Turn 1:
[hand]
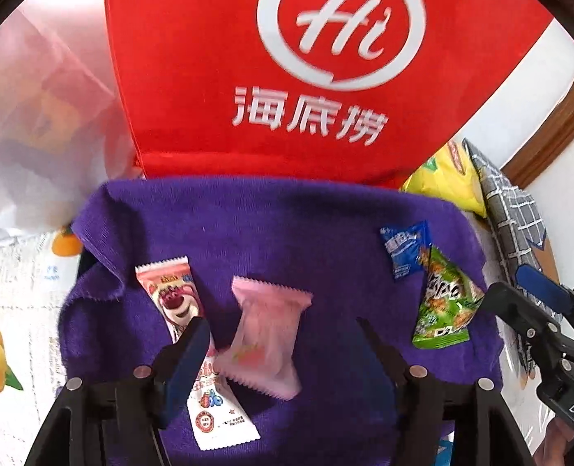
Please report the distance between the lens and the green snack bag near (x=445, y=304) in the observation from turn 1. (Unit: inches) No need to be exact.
6 inches
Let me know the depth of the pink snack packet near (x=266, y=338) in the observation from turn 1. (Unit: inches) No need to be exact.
5 inches
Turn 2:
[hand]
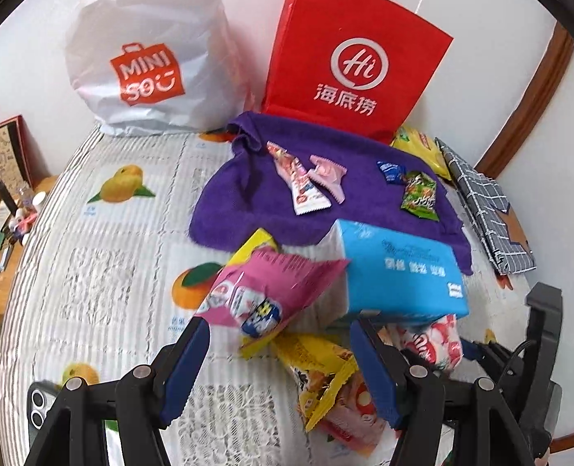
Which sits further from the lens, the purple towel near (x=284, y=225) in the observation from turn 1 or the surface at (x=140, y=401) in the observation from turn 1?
the purple towel near (x=284, y=225) in the observation from turn 1
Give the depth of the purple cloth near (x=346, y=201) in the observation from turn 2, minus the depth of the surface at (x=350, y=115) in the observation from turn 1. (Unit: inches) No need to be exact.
7 inches
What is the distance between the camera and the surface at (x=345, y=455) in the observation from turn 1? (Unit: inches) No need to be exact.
5 inches
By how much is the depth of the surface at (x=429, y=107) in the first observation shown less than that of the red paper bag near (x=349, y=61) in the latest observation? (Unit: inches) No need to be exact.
6 inches
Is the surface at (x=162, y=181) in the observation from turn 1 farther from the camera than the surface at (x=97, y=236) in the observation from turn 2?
no
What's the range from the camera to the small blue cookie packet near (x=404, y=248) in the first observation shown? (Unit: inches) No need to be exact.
8 inches
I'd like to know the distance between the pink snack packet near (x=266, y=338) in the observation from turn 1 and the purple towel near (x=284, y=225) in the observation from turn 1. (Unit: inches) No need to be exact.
4 inches
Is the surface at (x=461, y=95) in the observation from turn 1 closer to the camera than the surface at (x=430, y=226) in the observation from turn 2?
yes
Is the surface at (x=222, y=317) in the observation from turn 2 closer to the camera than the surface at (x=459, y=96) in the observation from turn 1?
no
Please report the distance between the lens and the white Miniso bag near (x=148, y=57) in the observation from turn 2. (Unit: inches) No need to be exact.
8 inches
